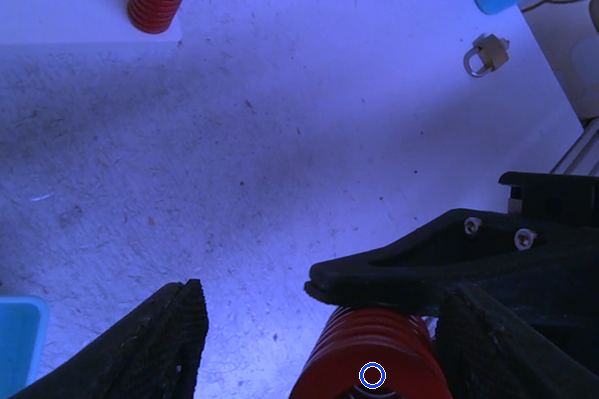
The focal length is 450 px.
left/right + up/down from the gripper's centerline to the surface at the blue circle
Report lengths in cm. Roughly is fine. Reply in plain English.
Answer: Just 1 centimeter right and 1 centimeter down.
